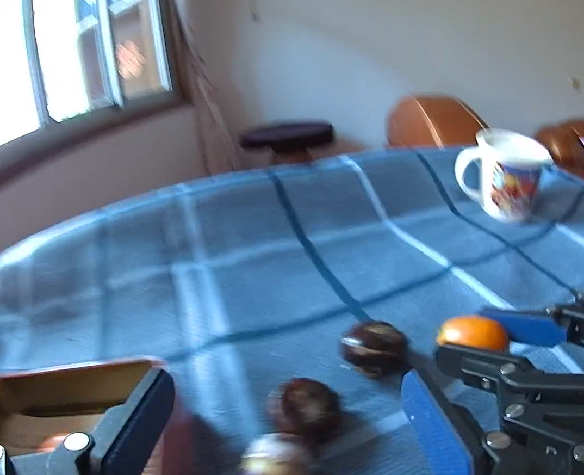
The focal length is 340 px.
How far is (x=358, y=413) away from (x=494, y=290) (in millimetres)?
163

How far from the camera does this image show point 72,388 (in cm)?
16.0

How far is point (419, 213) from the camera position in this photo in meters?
0.380

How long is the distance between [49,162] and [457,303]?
1.381 meters

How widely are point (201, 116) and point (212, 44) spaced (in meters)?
0.619

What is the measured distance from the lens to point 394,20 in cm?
188.4

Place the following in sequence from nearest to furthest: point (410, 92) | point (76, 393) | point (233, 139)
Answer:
point (76, 393)
point (410, 92)
point (233, 139)

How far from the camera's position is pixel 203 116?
2194 millimetres

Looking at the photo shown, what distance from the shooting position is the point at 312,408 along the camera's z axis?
15.1 centimetres

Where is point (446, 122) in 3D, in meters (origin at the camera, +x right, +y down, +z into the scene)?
(0.611, -0.476, 1.175)

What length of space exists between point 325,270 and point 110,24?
1824mm

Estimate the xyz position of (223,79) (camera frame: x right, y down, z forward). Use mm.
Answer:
(-507, -1225, 2309)

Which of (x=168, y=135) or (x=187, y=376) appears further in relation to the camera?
(x=168, y=135)

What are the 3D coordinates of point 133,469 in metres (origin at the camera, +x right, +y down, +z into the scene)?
(-0.044, 0.062, 0.067)

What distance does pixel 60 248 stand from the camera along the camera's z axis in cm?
30.5

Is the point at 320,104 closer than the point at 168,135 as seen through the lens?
No

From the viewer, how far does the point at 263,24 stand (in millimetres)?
2064

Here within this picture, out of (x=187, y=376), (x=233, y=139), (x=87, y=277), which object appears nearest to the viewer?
(x=187, y=376)

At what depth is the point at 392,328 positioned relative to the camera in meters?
0.193

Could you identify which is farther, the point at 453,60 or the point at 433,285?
the point at 453,60

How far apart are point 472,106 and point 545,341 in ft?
8.159

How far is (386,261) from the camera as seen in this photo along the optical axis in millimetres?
302

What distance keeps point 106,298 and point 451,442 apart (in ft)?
0.984
